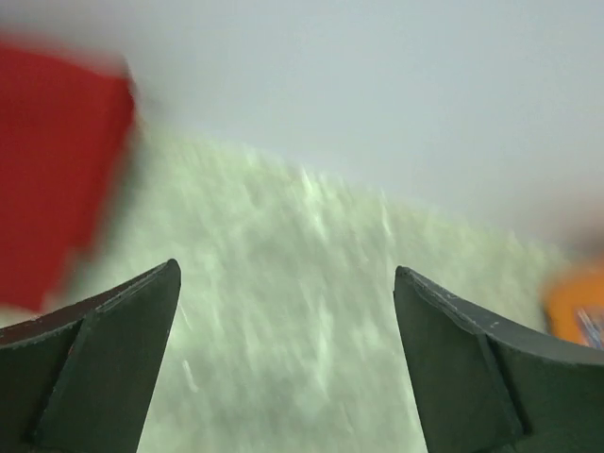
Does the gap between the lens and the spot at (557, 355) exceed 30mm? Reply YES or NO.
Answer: YES
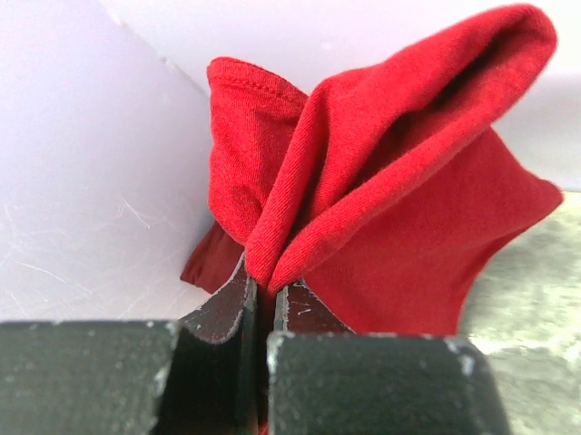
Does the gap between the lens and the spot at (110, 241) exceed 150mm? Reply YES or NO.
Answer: YES
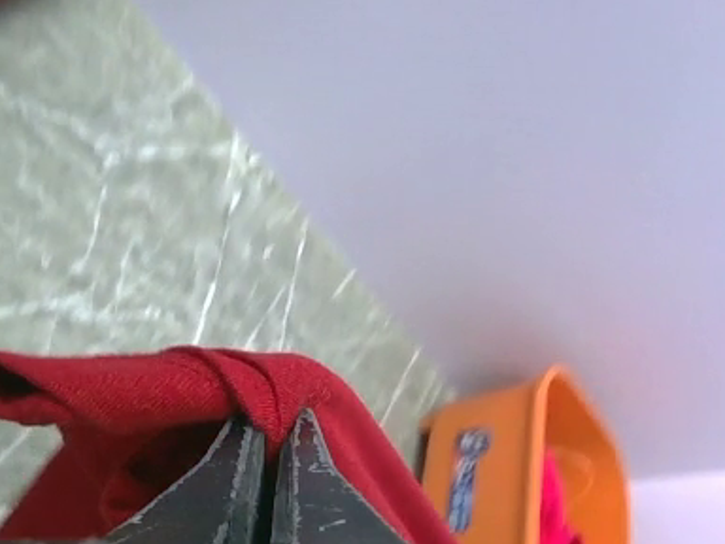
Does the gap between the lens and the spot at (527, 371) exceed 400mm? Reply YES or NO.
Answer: YES
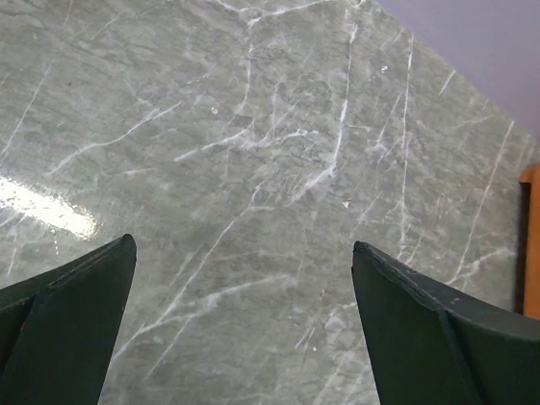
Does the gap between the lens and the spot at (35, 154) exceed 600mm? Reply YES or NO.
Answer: NO
